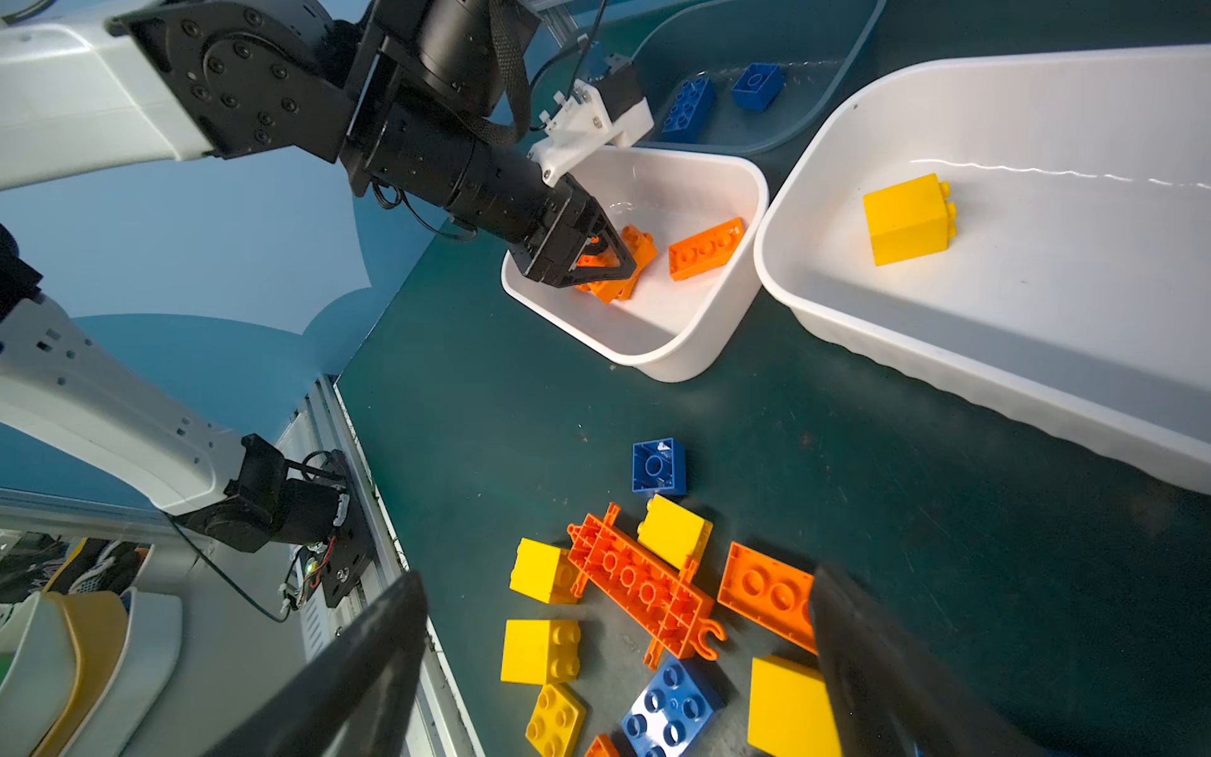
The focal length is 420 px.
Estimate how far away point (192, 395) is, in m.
0.649
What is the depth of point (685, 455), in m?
0.302
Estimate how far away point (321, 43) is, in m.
0.209
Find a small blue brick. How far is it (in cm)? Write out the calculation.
Position in the image: (658, 461)
Opposite edges: (632, 467), (684, 467)
Apparent span = 684 − 632 = 52 px
Real span ≈ 3.7 cm
Distance from the camera = focal length × real span / apparent span = 420 × 3.7 / 52 = 29.9 cm
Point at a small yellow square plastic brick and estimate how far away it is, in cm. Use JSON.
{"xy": [910, 214], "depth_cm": 25.5}
